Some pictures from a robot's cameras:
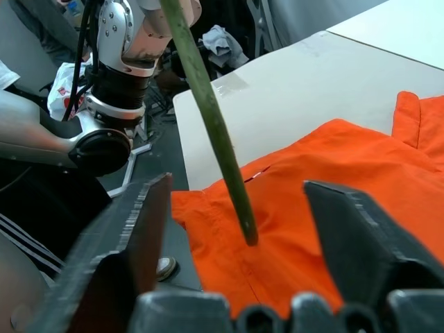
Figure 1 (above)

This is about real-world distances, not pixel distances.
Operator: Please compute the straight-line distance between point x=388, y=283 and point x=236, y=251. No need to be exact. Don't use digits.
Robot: Twenty-one centimetres
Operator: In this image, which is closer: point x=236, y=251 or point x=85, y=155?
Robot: Point x=236, y=251
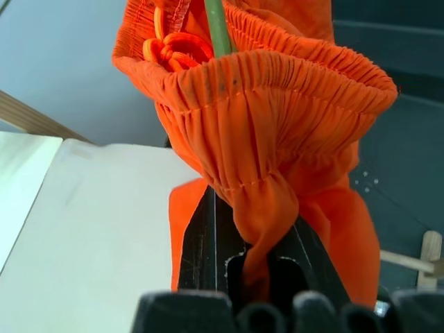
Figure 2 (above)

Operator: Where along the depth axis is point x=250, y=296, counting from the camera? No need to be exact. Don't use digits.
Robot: Six centimetres
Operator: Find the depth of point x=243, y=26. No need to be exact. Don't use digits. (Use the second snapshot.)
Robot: Nine centimetres
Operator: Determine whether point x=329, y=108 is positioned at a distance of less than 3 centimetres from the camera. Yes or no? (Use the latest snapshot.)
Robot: No
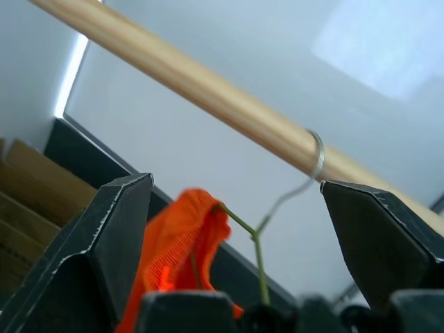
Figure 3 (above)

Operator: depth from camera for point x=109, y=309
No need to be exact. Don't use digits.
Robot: Seven centimetres
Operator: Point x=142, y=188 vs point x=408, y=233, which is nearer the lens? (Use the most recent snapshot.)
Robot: Point x=408, y=233
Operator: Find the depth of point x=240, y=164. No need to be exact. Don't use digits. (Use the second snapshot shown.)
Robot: Six centimetres
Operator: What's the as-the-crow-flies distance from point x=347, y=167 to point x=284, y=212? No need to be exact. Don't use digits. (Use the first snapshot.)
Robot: Eight centimetres
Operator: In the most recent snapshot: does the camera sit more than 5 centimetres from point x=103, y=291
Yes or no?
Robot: Yes
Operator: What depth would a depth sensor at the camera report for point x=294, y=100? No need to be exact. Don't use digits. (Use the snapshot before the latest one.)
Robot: Seven centimetres
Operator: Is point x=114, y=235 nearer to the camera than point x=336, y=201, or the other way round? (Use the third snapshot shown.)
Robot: Point x=114, y=235
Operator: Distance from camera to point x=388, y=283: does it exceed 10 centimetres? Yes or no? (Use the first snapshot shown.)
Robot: No
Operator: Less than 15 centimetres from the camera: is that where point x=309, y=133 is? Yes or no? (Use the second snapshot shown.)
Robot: Yes
